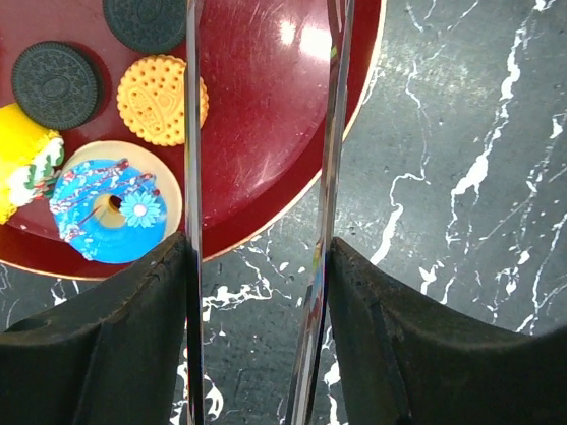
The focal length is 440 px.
With the camera's rightward direction counted as positive, is the sideways correction the gripper needs to line up with the blue donut positive or negative?
Options: positive | negative
negative
Holding the blue donut still, which way must the gripper be shifted, left or right as the camera sees it, to end up at the blue donut?
Options: left | right
left
